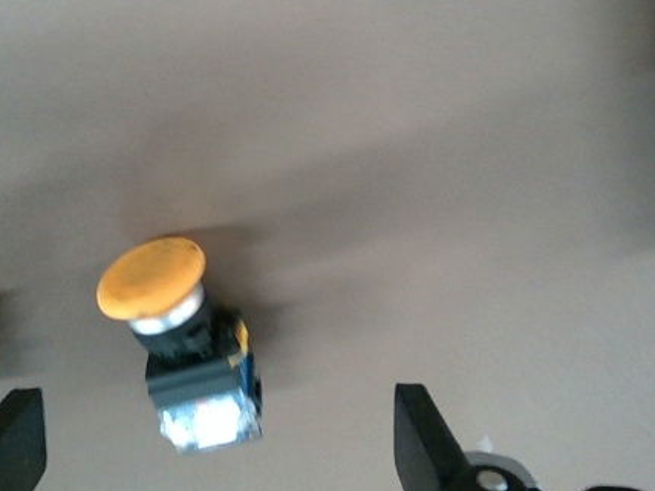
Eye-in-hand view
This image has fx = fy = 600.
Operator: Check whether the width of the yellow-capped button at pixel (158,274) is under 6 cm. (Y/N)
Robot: Y
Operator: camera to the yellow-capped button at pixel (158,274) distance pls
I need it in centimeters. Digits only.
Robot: 19.8
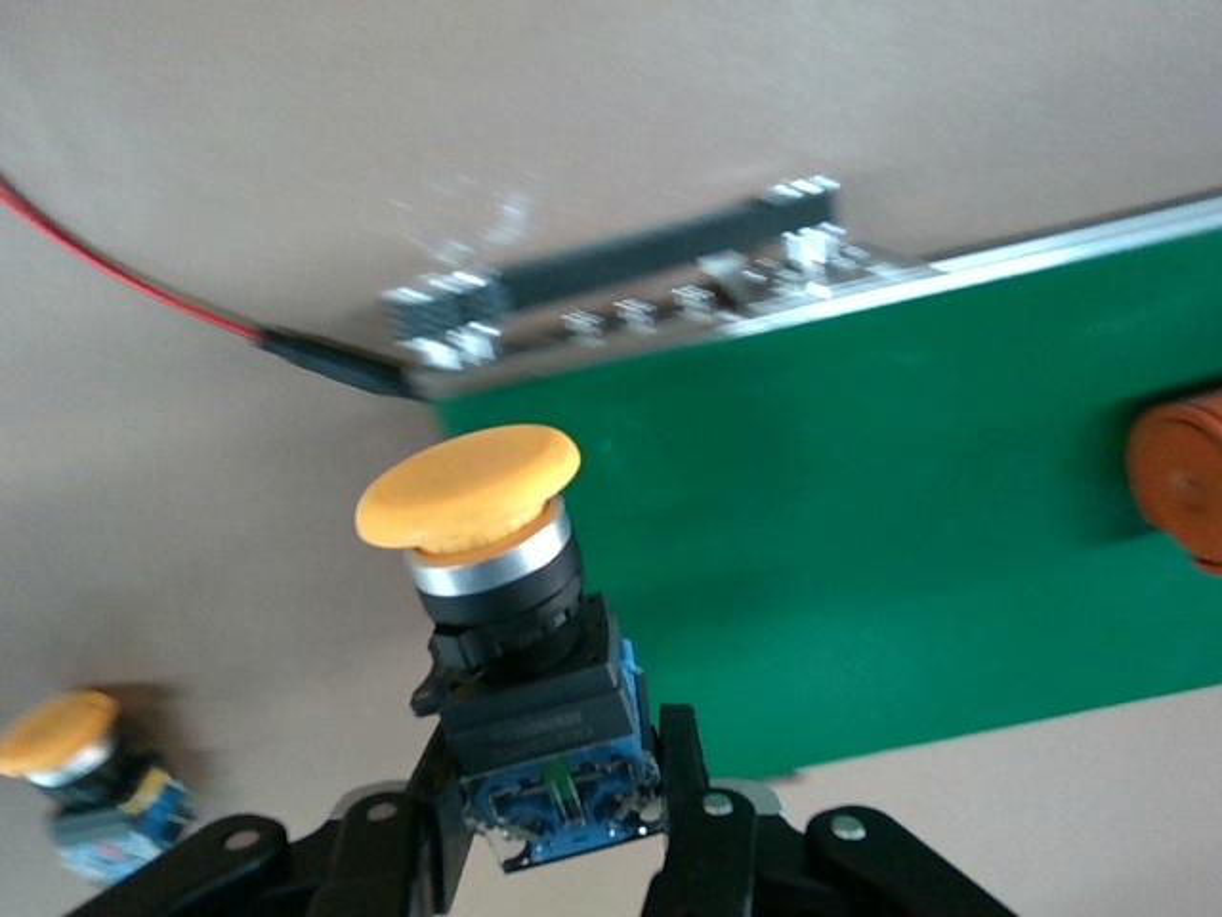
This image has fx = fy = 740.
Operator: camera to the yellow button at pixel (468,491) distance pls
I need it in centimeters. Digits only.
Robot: 12.0
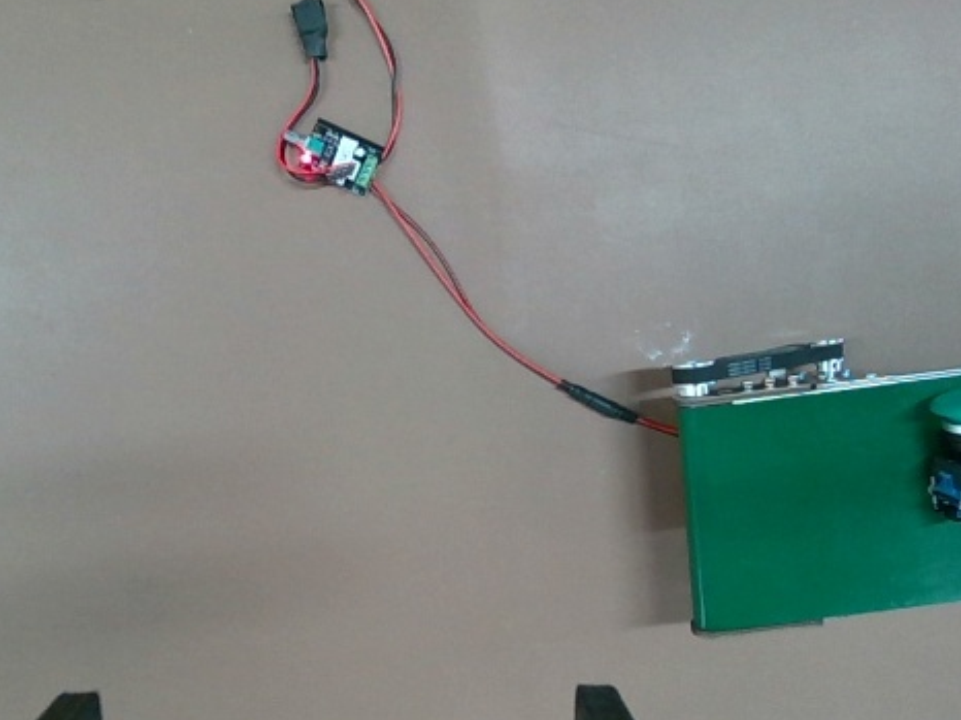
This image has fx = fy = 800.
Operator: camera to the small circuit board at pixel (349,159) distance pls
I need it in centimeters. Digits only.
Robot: 53.0
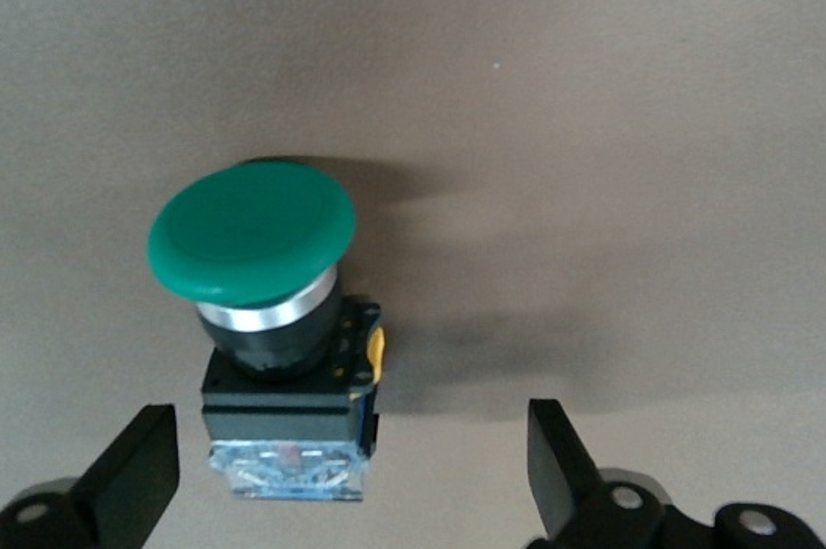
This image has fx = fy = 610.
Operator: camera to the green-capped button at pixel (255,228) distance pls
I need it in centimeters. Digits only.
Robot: 11.4
